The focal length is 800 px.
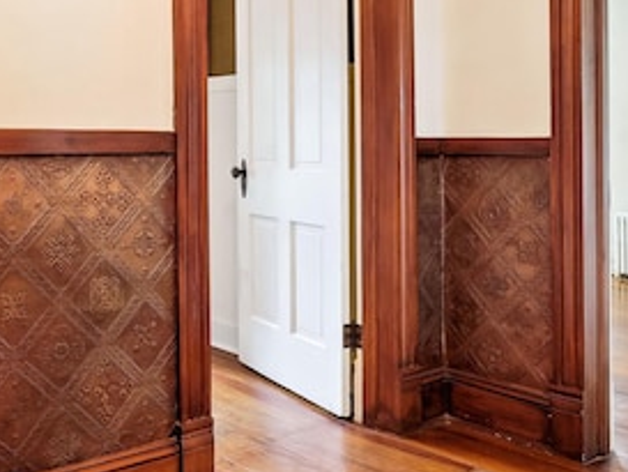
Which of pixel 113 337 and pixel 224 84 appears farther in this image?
pixel 224 84

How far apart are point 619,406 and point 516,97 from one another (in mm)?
1367

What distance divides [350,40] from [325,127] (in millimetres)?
357

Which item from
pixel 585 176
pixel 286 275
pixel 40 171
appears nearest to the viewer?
pixel 40 171

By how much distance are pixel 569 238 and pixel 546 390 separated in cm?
54

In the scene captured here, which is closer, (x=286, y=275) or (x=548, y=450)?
(x=548, y=450)

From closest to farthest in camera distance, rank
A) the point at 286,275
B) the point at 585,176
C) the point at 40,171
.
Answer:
the point at 40,171
the point at 585,176
the point at 286,275

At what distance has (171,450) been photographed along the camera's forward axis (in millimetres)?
2335

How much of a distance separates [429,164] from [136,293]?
1.39m

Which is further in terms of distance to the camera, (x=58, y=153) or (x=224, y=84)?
(x=224, y=84)

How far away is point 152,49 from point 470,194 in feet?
4.72

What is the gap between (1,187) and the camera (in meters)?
1.91

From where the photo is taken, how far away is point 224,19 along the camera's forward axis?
13.6 ft

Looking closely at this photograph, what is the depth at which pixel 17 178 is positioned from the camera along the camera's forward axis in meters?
1.94

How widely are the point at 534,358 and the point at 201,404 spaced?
127 cm

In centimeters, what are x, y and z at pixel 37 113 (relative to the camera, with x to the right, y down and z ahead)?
(-71, -31, 198)

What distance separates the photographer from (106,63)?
2113 mm

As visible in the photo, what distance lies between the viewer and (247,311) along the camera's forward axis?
3.86 metres

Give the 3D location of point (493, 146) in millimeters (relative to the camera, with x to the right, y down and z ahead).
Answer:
(647, -337, 3041)

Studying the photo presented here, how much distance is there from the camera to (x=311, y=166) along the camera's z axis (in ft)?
10.9

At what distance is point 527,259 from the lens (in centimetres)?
300

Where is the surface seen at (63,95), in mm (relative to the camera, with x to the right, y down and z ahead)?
(-660, -369, 2024)

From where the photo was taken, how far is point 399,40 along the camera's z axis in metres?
2.96
